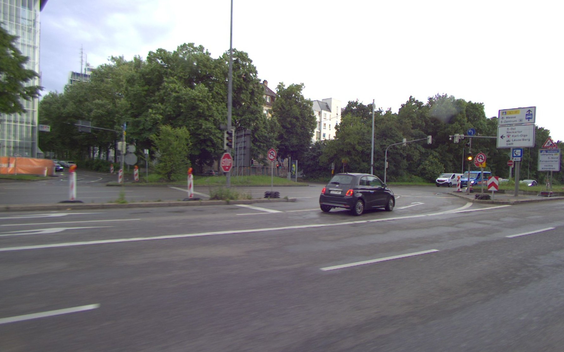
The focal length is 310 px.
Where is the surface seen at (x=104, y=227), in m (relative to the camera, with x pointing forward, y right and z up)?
(7.01, -3.99, -1.12)

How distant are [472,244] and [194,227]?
20.0ft

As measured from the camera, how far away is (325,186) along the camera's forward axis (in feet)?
36.2

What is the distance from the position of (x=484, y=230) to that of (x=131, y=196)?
1282 cm

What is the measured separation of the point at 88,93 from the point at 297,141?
39.1 meters

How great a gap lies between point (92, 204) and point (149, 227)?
4870 millimetres

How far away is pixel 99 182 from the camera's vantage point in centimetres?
2365

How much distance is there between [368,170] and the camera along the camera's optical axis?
47356 mm

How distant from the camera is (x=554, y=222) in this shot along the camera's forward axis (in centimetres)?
977

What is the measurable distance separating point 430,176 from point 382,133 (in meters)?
12.3

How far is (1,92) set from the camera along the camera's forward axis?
24.1 metres

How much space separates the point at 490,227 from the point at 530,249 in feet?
8.84

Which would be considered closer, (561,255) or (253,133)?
(561,255)

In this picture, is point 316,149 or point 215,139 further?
point 316,149

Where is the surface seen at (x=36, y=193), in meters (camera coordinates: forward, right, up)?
(15.11, -11.86, -0.81)

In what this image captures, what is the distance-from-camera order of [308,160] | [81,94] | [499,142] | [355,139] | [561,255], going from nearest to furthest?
[561,255] → [499,142] → [355,139] → [308,160] → [81,94]

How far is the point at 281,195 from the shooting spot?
16.5 m

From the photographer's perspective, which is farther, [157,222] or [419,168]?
[419,168]

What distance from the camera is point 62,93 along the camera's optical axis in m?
68.7

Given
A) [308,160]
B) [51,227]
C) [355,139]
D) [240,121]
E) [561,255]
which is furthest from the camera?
[308,160]

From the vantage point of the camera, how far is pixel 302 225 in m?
8.15

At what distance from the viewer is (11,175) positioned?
28.8m

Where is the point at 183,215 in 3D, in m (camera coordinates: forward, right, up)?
(9.11, -2.87, -1.10)
